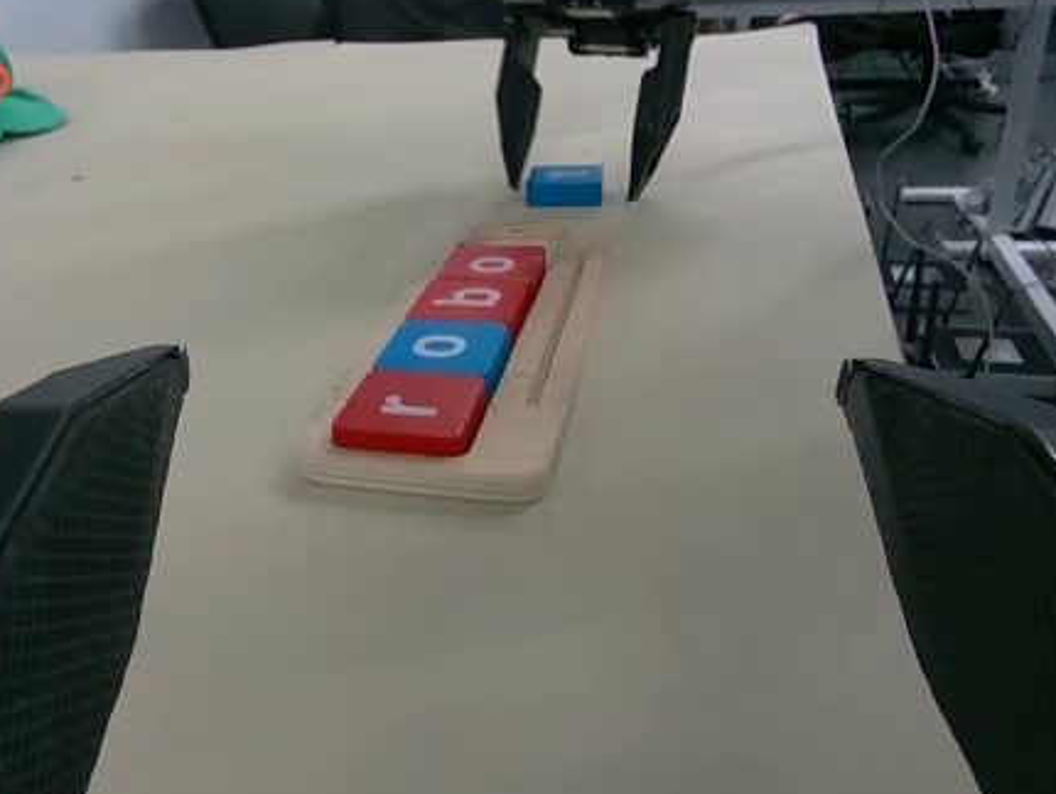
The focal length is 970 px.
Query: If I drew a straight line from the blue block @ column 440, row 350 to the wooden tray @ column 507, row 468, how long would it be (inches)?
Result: 2.1 inches.
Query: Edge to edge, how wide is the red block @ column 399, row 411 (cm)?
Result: 3.4 centimetres.
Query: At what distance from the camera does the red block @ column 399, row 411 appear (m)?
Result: 0.225 metres.
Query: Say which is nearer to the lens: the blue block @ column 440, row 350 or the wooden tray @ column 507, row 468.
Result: The wooden tray.
